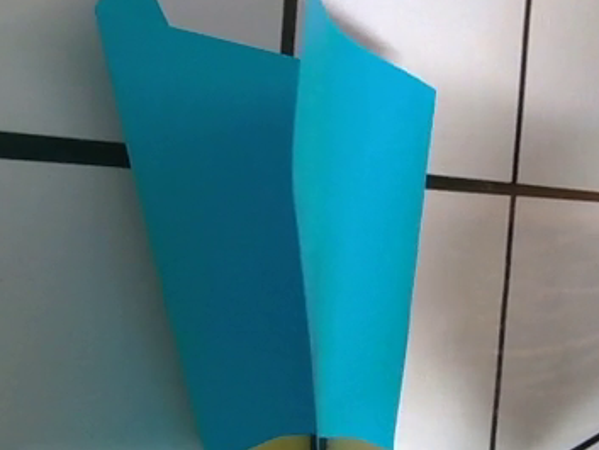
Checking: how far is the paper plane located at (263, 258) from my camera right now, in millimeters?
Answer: 117 millimeters
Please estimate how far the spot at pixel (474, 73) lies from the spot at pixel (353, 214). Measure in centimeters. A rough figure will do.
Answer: 8 centimeters
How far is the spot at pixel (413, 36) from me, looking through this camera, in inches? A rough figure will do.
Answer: 6 inches
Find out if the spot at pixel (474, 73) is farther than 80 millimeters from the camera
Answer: Yes
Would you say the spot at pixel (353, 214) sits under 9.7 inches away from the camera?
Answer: Yes
